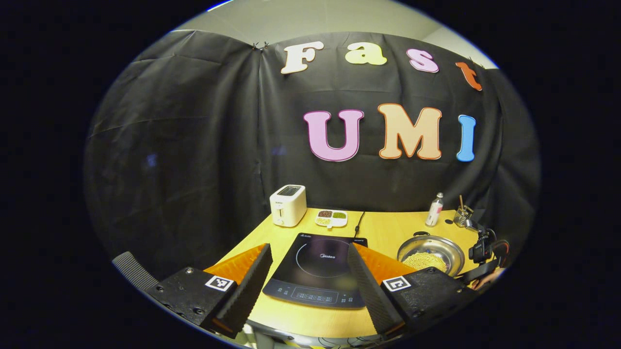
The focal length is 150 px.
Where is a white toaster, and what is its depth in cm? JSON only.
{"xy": [287, 200], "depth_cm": 67.0}
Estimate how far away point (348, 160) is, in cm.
76.8
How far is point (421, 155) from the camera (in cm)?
61.7
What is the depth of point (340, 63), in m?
0.622
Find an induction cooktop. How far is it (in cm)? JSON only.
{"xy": [311, 281], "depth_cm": 32.7}
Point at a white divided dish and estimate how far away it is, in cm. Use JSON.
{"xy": [326, 219], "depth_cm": 72.8}
